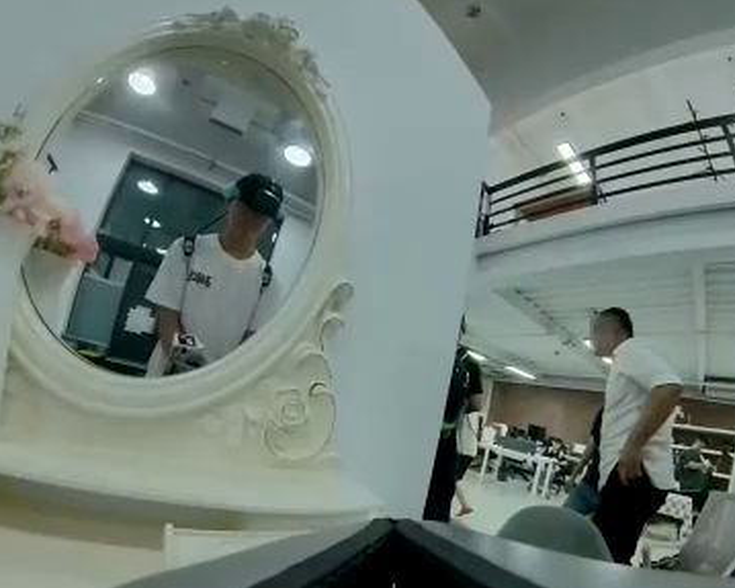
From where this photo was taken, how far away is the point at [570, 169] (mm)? 2928
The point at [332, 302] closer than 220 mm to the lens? Nope
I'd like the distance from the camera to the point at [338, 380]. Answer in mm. 515
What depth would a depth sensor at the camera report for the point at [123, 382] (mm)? 337
